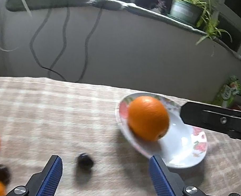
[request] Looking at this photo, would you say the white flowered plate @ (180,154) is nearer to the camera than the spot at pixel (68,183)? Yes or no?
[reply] no
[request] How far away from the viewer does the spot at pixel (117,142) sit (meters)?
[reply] 0.252
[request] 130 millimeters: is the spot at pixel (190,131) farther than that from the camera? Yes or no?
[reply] yes
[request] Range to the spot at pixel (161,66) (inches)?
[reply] 28.0
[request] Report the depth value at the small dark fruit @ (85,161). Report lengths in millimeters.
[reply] 187
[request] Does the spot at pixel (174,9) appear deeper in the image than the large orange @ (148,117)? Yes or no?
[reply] yes
